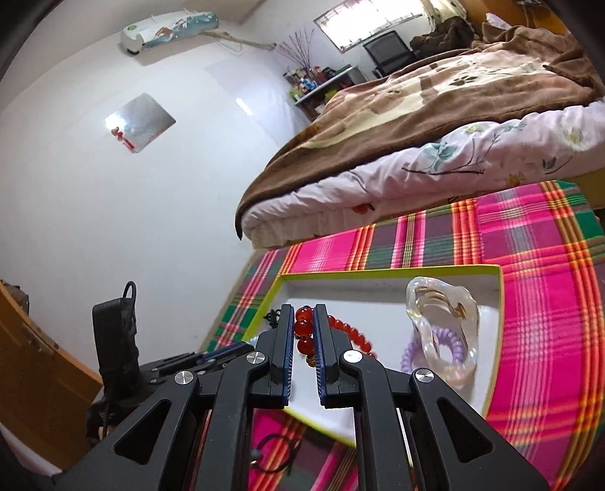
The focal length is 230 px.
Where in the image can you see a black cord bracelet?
(272, 457)

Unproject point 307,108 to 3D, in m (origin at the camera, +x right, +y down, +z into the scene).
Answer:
(0.073, -1.654, 2.276)

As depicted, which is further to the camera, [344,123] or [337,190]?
[344,123]

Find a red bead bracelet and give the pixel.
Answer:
(351, 332)

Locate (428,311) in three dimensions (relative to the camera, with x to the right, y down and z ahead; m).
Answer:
(0.094, 0.043, 0.150)

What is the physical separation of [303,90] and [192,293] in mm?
2333

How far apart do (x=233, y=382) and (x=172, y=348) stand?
1.455 m

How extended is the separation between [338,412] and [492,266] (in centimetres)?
18.0

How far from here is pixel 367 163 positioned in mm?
575

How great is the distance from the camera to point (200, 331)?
1.327 metres

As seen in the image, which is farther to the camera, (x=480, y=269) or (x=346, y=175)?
(x=346, y=175)

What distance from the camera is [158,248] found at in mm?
1199

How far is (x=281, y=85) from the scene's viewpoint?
2.099 m

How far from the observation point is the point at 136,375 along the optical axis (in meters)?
0.139

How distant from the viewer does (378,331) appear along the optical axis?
20.8cm

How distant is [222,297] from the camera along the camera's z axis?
147.3cm

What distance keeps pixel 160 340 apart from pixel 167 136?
132.2 centimetres

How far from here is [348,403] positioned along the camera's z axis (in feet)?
0.204

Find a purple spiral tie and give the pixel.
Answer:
(435, 345)

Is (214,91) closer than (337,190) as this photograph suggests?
No
